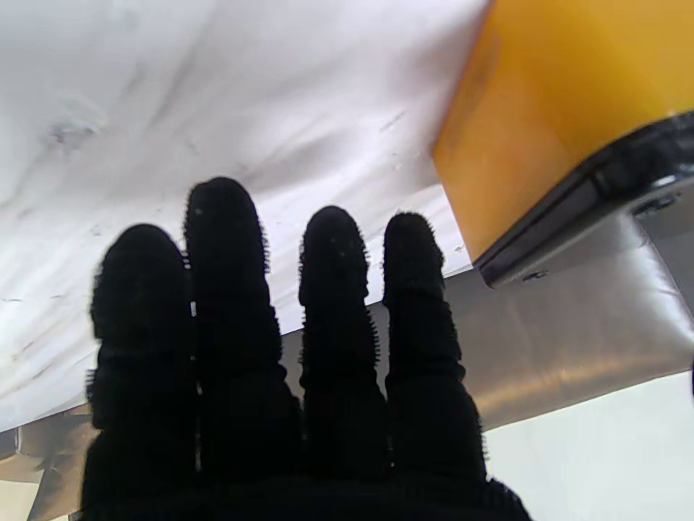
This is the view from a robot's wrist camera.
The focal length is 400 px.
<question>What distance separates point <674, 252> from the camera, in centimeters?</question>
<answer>49.8cm.</answer>
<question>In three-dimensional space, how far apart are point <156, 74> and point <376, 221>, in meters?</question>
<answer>roughly 0.167m</answer>
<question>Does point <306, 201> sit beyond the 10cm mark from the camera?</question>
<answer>yes</answer>
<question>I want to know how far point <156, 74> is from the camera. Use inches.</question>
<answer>Roughly 4.3in from the viewpoint.</answer>
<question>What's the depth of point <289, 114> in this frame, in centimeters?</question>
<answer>It's roughly 14.2cm from the lens.</answer>
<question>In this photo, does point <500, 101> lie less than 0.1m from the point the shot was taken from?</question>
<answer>no</answer>
